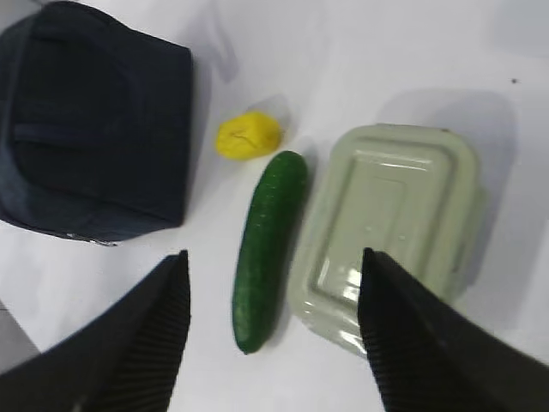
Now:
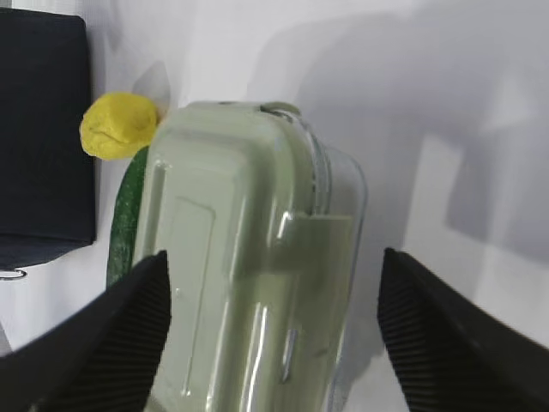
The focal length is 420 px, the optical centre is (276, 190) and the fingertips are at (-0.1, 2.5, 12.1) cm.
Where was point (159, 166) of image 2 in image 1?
[353, 158]
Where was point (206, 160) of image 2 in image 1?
[407, 155]
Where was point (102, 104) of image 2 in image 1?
[247, 117]
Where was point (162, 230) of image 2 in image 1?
[352, 195]
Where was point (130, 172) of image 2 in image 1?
[275, 166]
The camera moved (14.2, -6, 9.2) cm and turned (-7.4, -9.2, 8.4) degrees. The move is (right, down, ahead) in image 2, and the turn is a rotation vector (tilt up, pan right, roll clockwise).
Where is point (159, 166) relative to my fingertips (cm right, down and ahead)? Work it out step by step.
Same point in image 1: (353, 158)
Lens distortion: small
With the camera's turn undone = (353, 158) rotated by (7.4, 9.2, -8.4) degrees = (418, 83)
Shift in x = 418 - 159 = 259 px
Pixels from centre = 418 - 276 = 142 px
Depth = (focal length * move right - pixels from centre * move ahead) / shift = (420 * 14.2 - 142 * 9.2) / 259 = (5964 - 1306.4) / 259 = 4657.6 / 259 = 18.0 cm
Right of the camera = (x - centre x) * depth / focal length = (159 - 276) * 18.0 / 420 = -5.0 cm
Down from the camera = (y - centre y) * depth / focal length = (166 - 190) * 18.0 / 420 = -1.0 cm
Offset = (right, down, depth) - fingertips = (-5.0, -1.0, 18.0) - (-0.1, 2.5, 12.1) = (-4.9, -3.5, 5.9) cm
Would closing now pinch that exact spot? no
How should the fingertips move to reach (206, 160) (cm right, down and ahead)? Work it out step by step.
Same point in image 1: (407, 155)
Lens distortion: small
With the camera's turn undone = (407, 155) rotated by (7.4, 9.2, -8.4) degrees = (478, 69)
Shift in x = 478 - 206 = 272 px
Pixels from centre = 478 - 276 = 202 px
Depth = (focal length * move right - pixels from centre * move ahead) / shift = (420 * 14.2 - 202 * 9.2) / 272 = (5964 - 1858.4) / 272 = 4105.6 / 272 = 15.1 cm
Right of the camera = (x - centre x) * depth / focal length = (206 - 276) * 15.1 / 420 = -2.5 cm
Down from the camera = (y - centre y) * depth / focal length = (160 - 190) * 15.1 / 420 = -1.1 cm
Offset = (right, down, depth) - fingertips = (-2.5, -1.1, 15.1) - (-0.1, 2.5, 12.1) = (-2.4, -3.6, 3.0) cm
Would closing now pinch that exact spot? no
